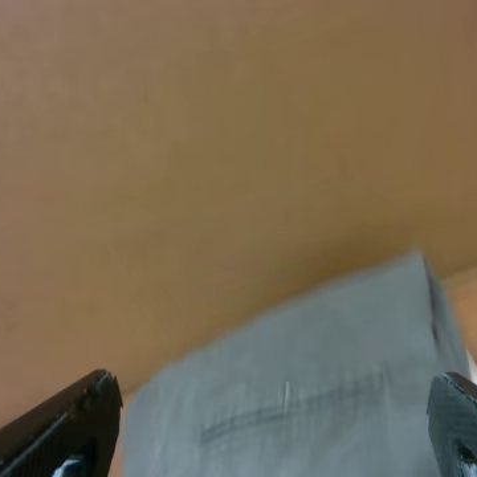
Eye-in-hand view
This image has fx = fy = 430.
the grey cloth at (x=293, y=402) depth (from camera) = 30.2 cm
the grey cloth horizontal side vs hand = right
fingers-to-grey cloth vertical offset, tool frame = 16.0 cm down
